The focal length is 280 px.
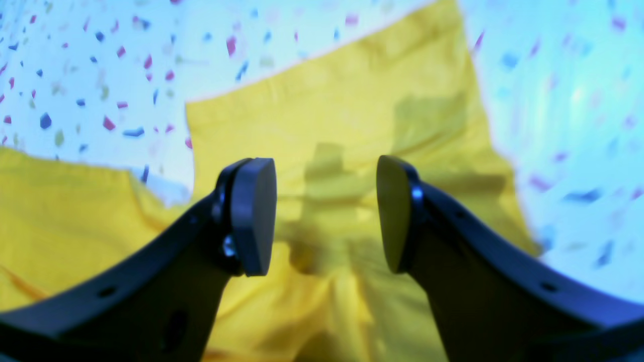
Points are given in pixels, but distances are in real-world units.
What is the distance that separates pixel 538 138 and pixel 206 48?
0.825ft

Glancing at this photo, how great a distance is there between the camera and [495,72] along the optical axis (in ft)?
0.631

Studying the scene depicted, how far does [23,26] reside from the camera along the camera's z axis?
0.792 ft

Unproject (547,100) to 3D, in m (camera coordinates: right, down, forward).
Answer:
(0.155, -0.056, 0.190)

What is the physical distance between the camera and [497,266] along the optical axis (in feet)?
0.187

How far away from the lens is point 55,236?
218mm

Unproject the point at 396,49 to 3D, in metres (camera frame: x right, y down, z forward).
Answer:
(0.052, -0.094, 0.195)

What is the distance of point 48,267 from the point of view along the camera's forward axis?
0.217 meters

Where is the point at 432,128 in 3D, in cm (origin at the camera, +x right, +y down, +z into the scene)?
(7.6, -3.6, 19.1)

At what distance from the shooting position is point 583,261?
17.8 centimetres

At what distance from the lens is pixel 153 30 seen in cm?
22.3

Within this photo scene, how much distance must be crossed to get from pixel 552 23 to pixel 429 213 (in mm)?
211

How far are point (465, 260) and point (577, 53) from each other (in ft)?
0.720

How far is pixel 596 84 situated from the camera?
188 mm

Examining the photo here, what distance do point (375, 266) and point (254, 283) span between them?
3.40 inches

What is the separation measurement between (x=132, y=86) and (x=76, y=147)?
0.068m

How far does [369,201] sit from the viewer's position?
0.193 meters

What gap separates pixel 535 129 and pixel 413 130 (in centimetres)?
8.3
